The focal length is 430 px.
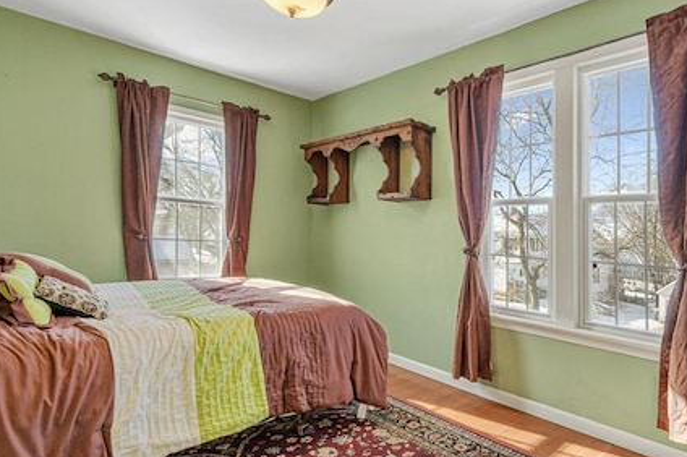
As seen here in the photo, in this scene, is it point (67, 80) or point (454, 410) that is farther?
point (67, 80)

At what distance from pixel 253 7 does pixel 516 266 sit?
2466 mm

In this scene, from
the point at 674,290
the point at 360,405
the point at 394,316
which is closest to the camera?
the point at 674,290

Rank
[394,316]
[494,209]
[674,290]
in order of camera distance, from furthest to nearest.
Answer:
[394,316] > [494,209] > [674,290]

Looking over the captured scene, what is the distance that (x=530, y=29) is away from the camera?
9.32ft

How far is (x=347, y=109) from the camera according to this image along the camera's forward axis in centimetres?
439

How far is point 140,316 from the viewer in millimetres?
2228

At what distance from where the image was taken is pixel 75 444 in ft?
5.72

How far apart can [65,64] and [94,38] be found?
0.98 ft

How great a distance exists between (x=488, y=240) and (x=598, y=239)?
0.80m

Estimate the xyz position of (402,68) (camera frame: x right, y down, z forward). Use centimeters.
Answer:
(55, -137, 381)

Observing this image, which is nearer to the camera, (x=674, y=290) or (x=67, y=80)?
(x=674, y=290)

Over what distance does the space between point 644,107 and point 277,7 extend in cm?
207

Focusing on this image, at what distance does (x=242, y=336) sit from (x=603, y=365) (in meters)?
2.05

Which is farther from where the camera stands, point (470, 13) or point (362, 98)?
point (362, 98)

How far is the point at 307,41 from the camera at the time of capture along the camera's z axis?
3.45 metres

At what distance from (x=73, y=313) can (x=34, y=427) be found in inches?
24.8

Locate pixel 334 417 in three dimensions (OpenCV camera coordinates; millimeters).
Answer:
(-40, 1179, 2628)

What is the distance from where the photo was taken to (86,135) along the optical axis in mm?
3547

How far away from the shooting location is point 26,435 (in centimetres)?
165

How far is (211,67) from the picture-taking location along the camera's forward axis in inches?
161

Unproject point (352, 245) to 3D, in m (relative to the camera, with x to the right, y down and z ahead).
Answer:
(0.12, 0.18, 4.28)

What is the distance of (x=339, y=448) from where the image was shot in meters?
2.25
